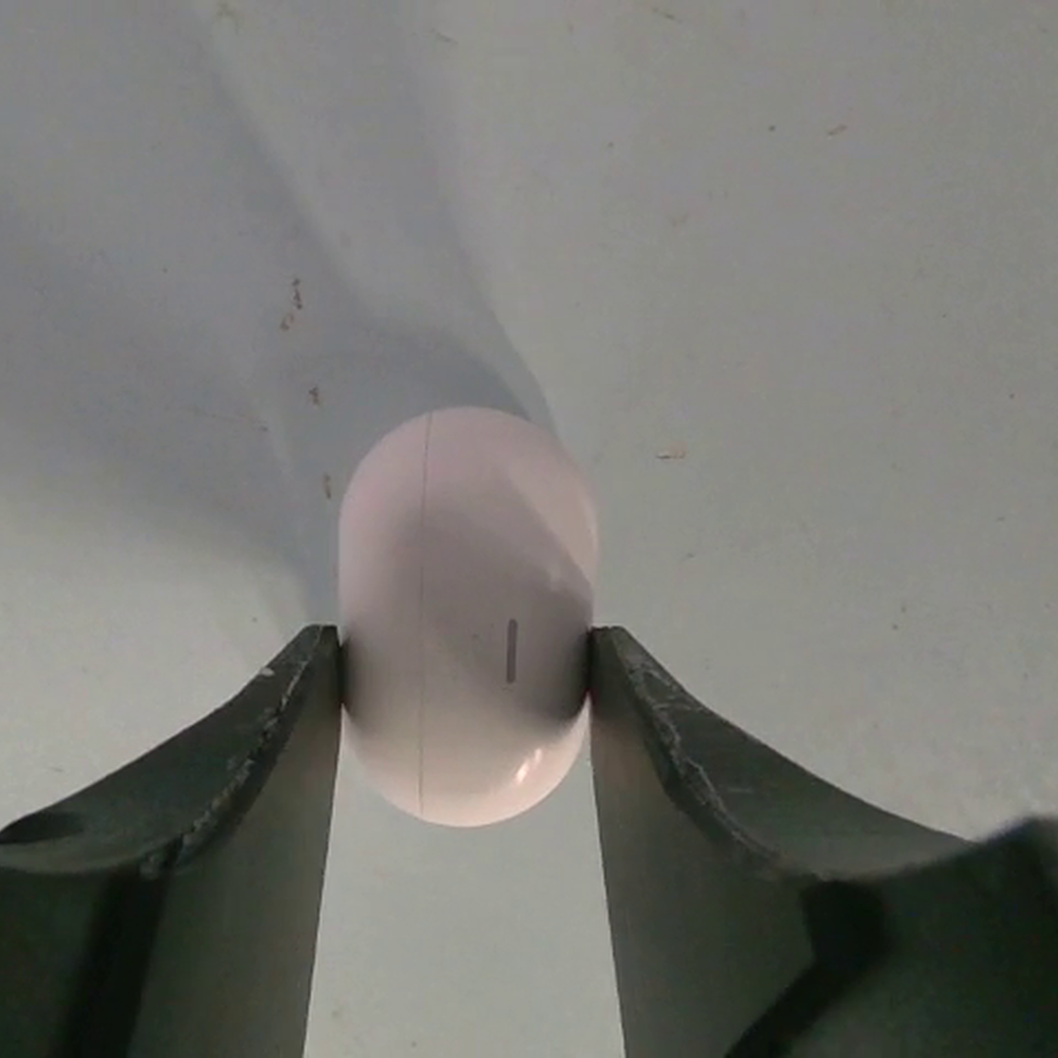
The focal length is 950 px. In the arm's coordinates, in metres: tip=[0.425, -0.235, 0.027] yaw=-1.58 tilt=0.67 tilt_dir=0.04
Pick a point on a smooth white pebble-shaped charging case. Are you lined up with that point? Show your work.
Smooth white pebble-shaped charging case: at (466, 508)
Spot straight below the gripper: (472, 651)
Offset right in the picture ≈ 0.000 m
Offset up in the picture ≈ 0.024 m
Picture right, in the arm's axes = (cos(yaw), sin(yaw)) = (cos(-1.58), sin(-1.58)) = (-0.009, -1.000)
Picture up, in the arm's axes = (-sin(yaw), cos(yaw)) = (1.000, -0.009)
Move = offset right × picture right + offset up × picture up = 0.000 × (-0.009, -1.000) + 0.024 × (1.000, -0.009) = (0.024, 0.000) m
Goal = tip + move = (0.425, -0.235) + (0.024, 0.000) = (0.449, -0.235) m
Length of the move = √(0.024² + 0.000²) = 0.024 m
Lined up (within 0.02 m)? 0.024 ≥ 0.02, so no
